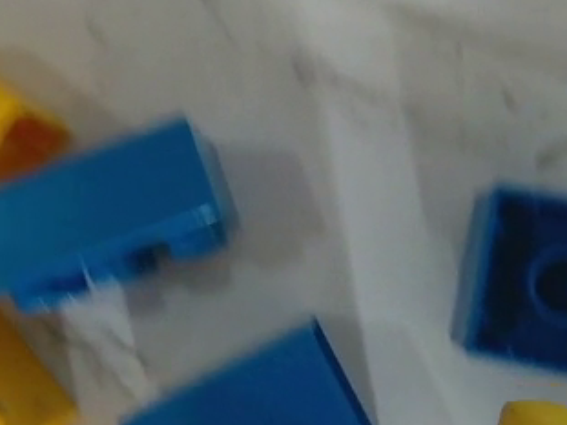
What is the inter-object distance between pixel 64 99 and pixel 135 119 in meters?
0.018

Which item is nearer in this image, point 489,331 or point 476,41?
point 489,331

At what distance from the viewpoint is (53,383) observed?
158mm

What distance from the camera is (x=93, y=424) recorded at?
16.0 cm

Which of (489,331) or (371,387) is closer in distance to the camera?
(489,331)

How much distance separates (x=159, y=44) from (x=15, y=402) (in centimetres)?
8.4

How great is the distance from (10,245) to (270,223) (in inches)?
2.21

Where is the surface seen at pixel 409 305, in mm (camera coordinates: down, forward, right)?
(19, 157, 26)

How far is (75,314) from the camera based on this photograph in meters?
0.161

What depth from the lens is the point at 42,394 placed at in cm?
15.0

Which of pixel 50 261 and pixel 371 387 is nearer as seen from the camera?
pixel 50 261

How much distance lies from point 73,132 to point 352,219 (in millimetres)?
67

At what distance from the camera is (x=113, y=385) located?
16.0 centimetres

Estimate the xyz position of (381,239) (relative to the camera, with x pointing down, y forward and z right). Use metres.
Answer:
(0.006, 0.158, 0.021)

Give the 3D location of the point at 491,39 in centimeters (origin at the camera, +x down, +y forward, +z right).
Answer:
(-3.8, 15.9, 4.6)

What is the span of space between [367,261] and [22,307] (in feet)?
0.236

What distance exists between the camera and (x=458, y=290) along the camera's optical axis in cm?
15.3

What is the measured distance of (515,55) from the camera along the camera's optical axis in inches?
6.24

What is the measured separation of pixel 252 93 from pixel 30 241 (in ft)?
0.197

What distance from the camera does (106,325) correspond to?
16.1 centimetres

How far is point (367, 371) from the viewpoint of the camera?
156 millimetres
